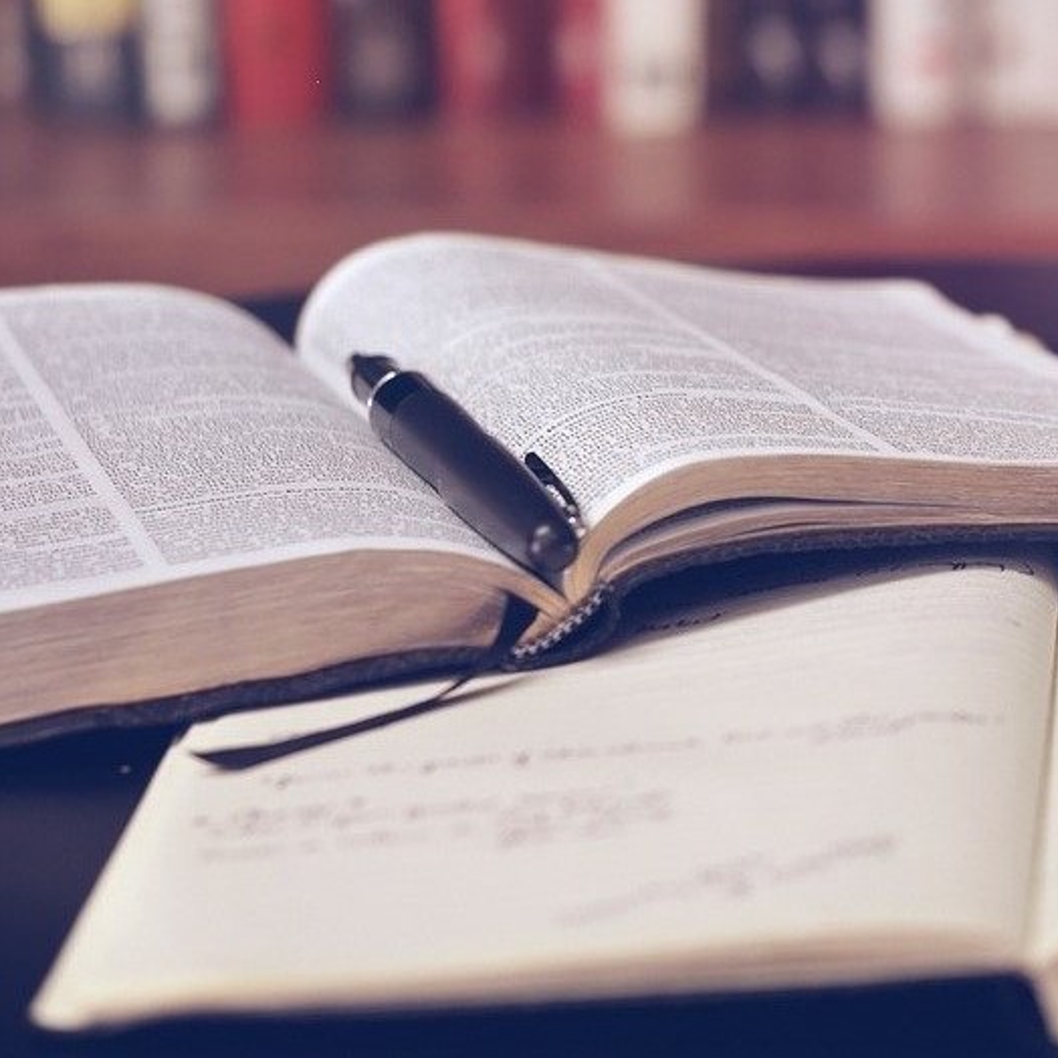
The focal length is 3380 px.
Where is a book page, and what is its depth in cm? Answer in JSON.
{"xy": [618, 818], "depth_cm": 47.5}
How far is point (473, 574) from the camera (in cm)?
54.0
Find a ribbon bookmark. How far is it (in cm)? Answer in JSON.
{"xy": [416, 709], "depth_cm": 52.0}
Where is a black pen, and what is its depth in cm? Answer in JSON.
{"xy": [469, 467], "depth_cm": 56.3}
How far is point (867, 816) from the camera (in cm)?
46.9
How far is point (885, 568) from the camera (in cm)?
56.3
